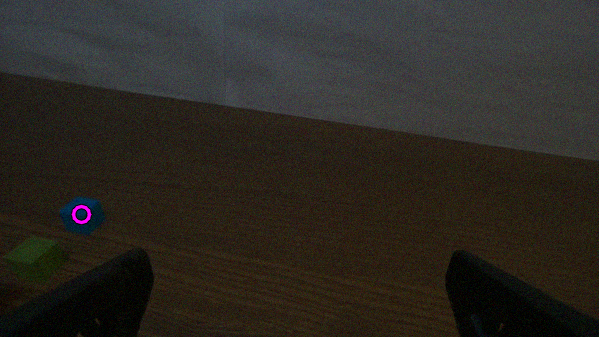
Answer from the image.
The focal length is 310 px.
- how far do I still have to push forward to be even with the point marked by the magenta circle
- Roughly 174 millimetres ahead of the tips.
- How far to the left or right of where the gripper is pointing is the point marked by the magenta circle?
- Something like 224 millimetres left.
